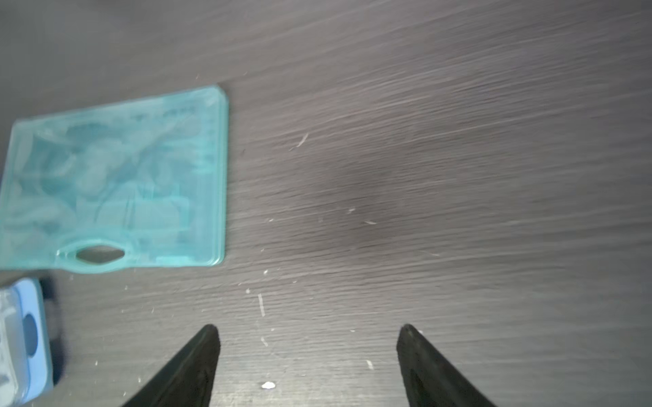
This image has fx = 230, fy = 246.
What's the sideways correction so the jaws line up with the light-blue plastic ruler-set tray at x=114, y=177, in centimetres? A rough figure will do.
The left/right displacement of the light-blue plastic ruler-set tray at x=114, y=177 relative to the tool tip is 22 centimetres left.

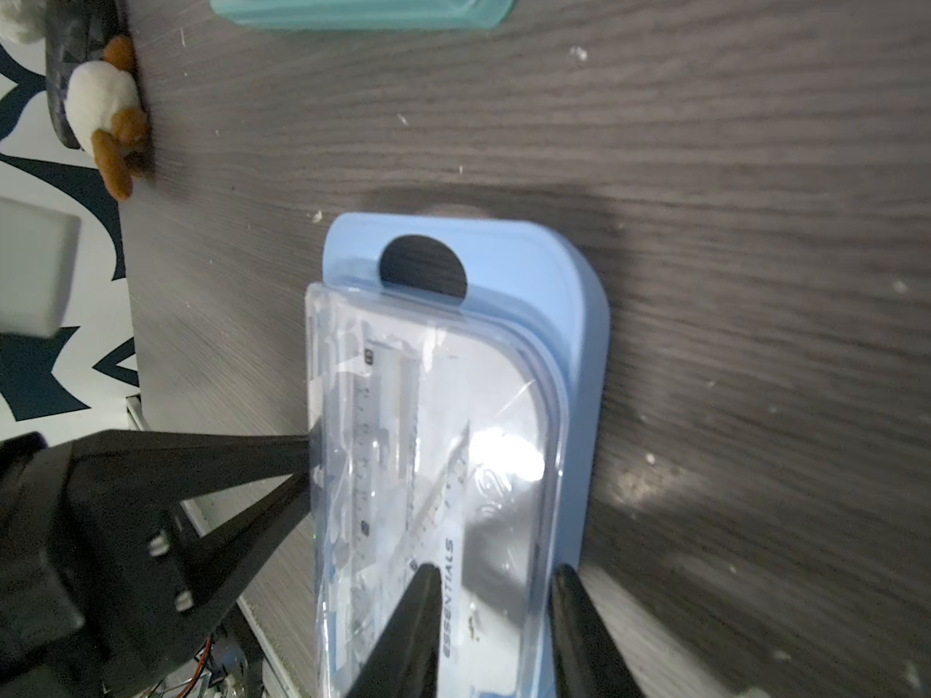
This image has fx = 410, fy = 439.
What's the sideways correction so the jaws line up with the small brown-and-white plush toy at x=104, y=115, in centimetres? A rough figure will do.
The left/right displacement of the small brown-and-white plush toy at x=104, y=115 relative to the tool tip is 30 centimetres left.

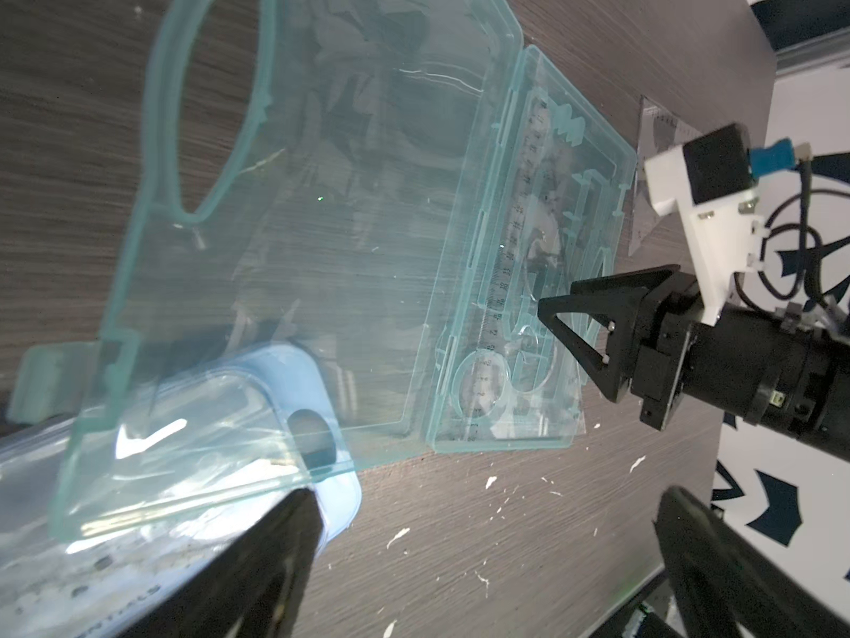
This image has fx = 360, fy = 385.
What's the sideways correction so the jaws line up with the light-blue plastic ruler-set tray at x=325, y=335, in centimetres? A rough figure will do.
The left/right displacement of the light-blue plastic ruler-set tray at x=325, y=335 relative to the tool tip is 8 centimetres left.

